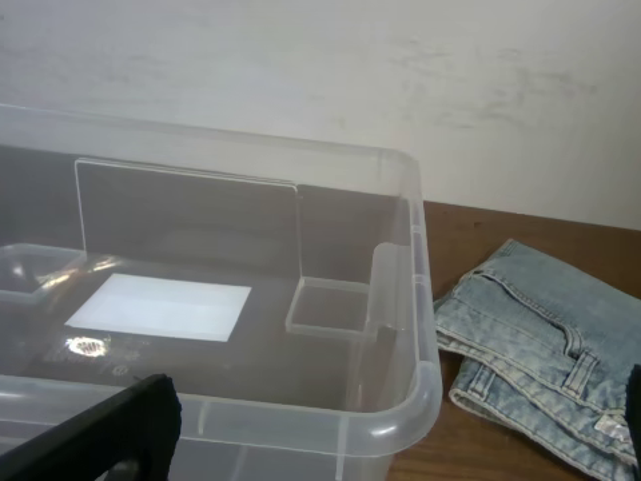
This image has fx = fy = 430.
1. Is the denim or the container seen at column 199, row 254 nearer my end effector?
the denim
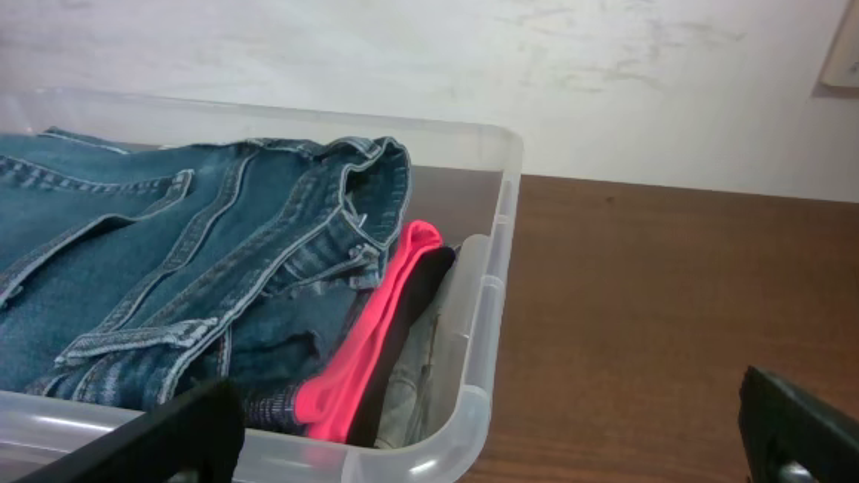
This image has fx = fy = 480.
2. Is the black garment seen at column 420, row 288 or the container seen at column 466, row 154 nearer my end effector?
the black garment
